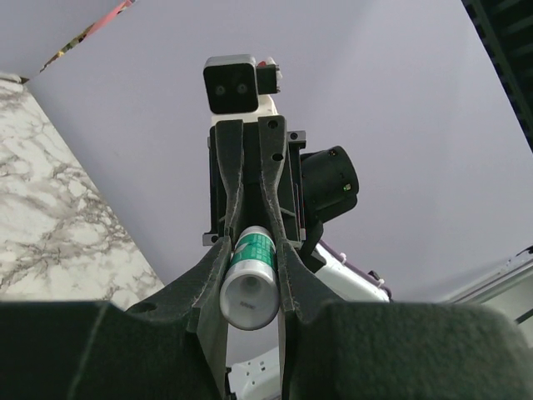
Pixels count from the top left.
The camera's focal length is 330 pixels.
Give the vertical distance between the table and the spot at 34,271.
0 mm
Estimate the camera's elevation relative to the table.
426 mm
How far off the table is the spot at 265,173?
411 mm
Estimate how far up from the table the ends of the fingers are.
394 mm
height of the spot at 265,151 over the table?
418 mm
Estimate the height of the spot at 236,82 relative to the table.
425 mm
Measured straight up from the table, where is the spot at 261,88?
440 mm
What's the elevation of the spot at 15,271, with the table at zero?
0 mm
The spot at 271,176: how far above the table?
414 mm
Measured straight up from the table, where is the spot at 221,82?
415 mm
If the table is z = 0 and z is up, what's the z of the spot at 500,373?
433 mm
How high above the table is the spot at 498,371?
433 mm
